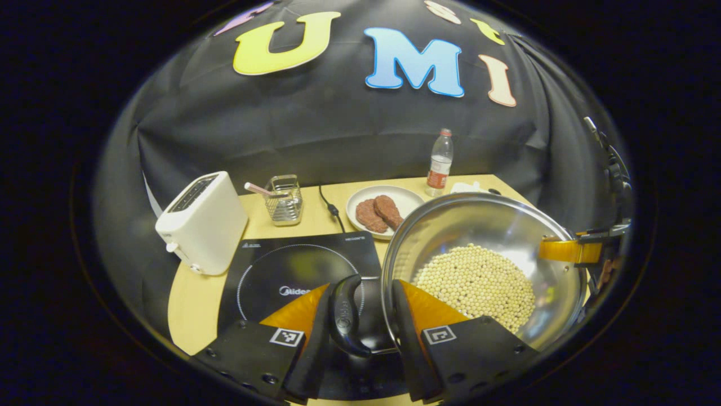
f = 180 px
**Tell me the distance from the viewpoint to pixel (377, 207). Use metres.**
0.459

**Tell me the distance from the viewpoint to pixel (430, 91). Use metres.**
0.439

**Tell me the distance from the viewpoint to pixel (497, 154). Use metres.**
0.595

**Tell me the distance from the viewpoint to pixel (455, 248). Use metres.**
0.223

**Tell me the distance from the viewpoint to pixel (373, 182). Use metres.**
0.622

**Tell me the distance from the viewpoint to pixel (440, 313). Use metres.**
0.082

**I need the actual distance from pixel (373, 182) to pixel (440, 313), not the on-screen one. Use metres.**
0.564

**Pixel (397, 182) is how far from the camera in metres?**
0.623

